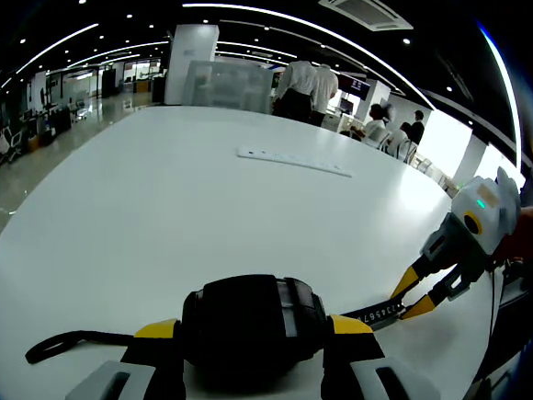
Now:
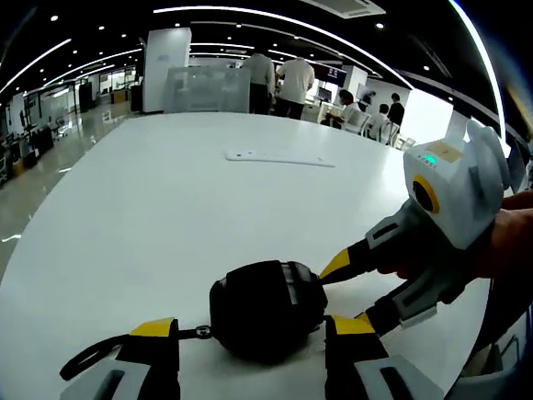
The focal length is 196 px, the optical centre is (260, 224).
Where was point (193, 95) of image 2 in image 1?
[215, 92]
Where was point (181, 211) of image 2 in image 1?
[180, 204]
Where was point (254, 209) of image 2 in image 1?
[259, 210]
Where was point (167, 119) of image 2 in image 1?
[184, 111]
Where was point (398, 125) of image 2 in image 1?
[416, 144]
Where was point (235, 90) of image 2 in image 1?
[258, 92]
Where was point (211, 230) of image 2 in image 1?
[209, 227]
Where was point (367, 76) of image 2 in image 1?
[390, 92]
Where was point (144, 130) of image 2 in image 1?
[159, 119]
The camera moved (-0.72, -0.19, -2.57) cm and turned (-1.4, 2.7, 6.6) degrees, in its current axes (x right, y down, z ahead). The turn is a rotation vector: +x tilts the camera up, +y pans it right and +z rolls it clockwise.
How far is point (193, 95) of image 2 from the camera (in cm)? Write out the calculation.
Match in image 1: (215, 92)
Lens distortion: too large to triangulate
Depth by eye ≈ 82.0 cm
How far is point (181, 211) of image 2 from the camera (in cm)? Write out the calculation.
Match in image 1: (180, 204)
Lens distortion: small
With the camera's turn undone = (180, 204) rotated by (1.4, -2.7, -6.6) degrees = (167, 209)
Parallax in x = 167 - 181 = -14 px
Pixels from centre = 167 - 260 = -93 px
Depth = (focal length * move right - pixels from centre * move ahead) / parallax = (196 * (-0.72) - (-93) * (-2.57)) / (-14) = (-141.12 - 239.01) / (-14) = -380.13 / (-14) = 27.2 cm
